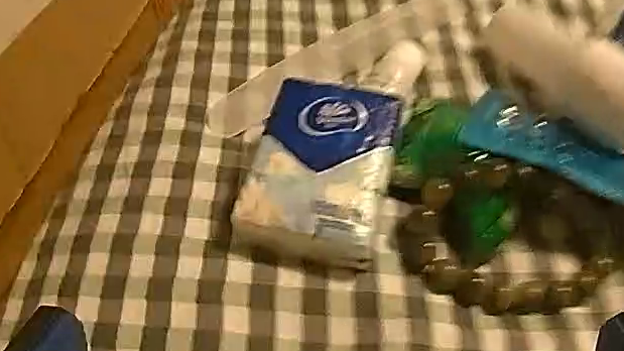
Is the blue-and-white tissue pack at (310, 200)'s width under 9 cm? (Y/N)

Y.

